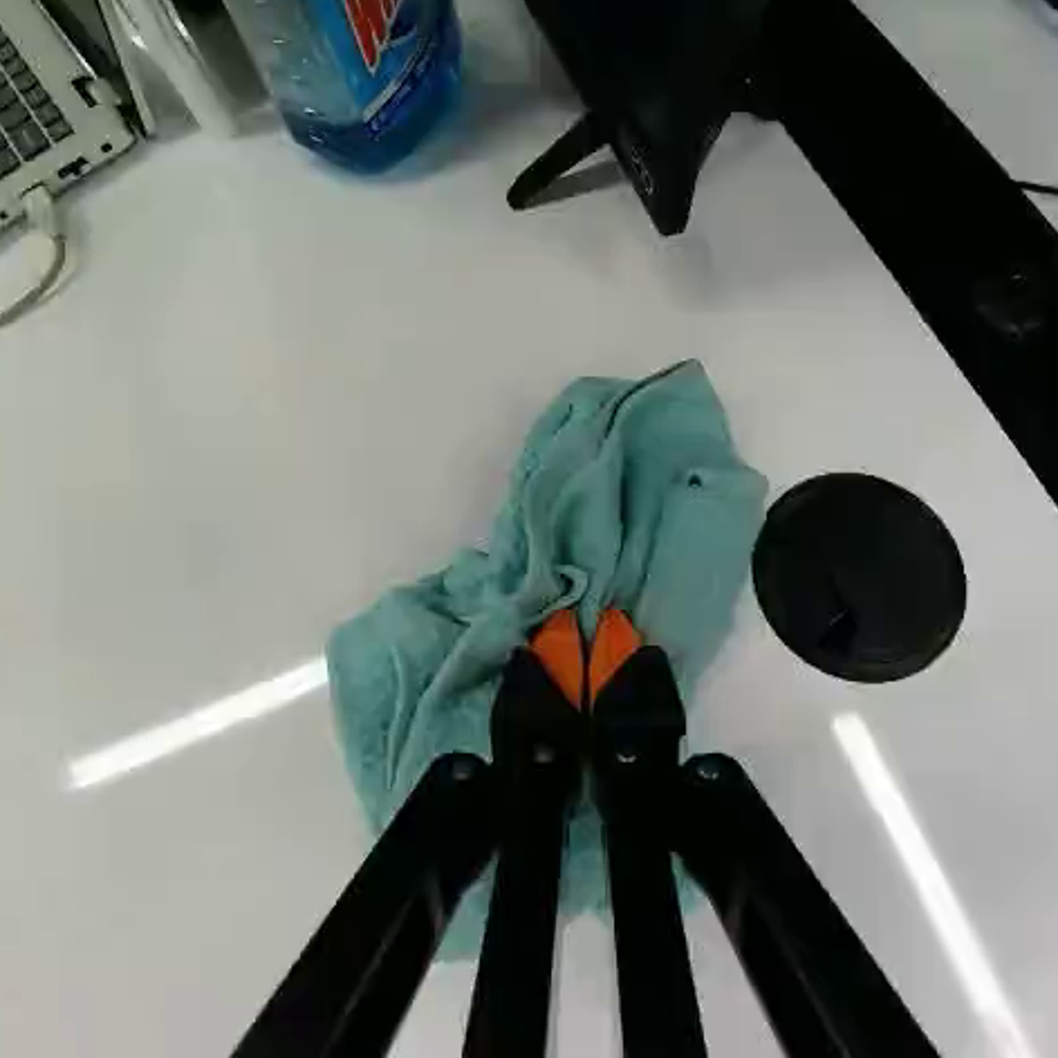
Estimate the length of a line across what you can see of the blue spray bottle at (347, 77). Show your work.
Physical span ~ 9.5 cm
Edges: (265, 77), (458, 77)
Span in the image = 458 - 265 = 193 px
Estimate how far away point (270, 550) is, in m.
0.23
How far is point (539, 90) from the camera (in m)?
0.30
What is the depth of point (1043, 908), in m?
0.20
